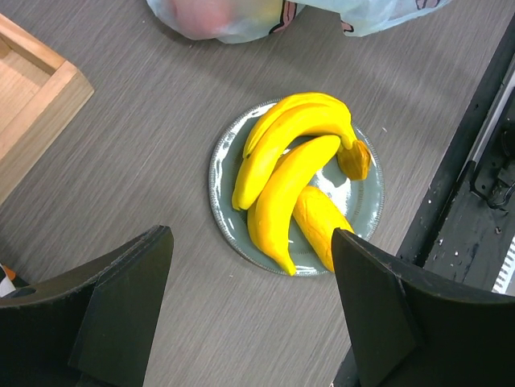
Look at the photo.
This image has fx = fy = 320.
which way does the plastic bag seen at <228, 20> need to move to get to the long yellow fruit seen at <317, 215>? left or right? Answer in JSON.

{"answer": "right"}

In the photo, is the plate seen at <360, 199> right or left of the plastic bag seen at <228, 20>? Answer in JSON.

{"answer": "right"}

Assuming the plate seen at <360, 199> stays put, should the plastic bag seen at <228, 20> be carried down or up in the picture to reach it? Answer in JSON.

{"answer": "down"}

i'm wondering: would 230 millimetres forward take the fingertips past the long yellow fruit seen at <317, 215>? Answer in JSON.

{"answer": true}

